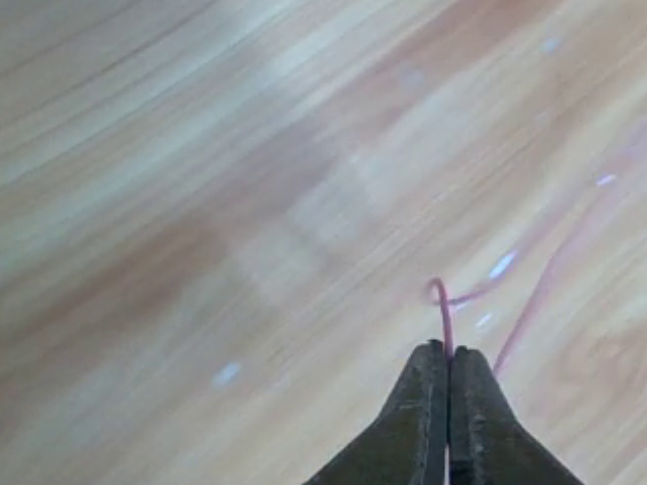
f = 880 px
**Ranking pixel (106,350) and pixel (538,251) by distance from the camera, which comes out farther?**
Pixel (538,251)

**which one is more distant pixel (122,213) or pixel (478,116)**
Pixel (478,116)

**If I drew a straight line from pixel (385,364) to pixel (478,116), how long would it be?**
61 mm

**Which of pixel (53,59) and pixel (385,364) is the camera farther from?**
Pixel (385,364)

